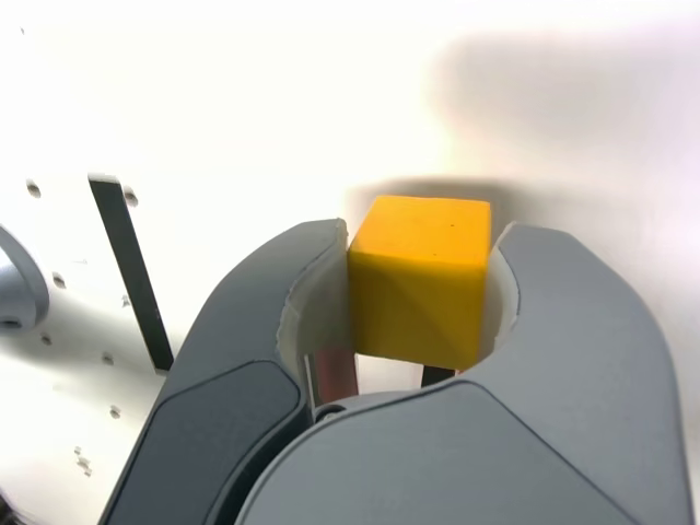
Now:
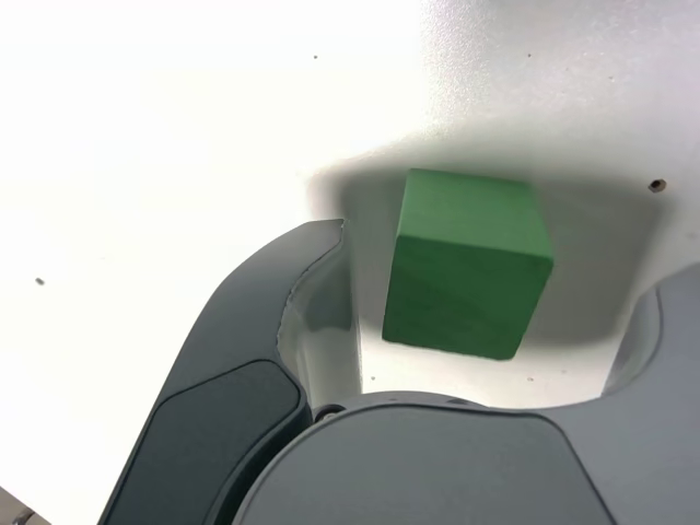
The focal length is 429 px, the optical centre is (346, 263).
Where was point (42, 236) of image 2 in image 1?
out of view
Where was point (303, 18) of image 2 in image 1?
out of view
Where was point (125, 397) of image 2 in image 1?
out of view
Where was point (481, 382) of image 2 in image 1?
out of view
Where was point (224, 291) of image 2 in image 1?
on the gripper
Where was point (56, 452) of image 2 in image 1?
out of view
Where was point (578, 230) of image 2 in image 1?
out of view
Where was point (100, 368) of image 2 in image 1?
out of view
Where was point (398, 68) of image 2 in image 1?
out of view
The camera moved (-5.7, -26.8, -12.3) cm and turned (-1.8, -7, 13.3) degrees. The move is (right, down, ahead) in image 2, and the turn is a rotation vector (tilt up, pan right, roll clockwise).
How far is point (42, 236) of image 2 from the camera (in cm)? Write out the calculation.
In image 1: out of view, so can't triangulate
Estimated depth ≈ 19.2 cm
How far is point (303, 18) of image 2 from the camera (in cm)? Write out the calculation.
In image 1: out of view, so can't triangulate
Estimated depth ≈ 11.8 cm
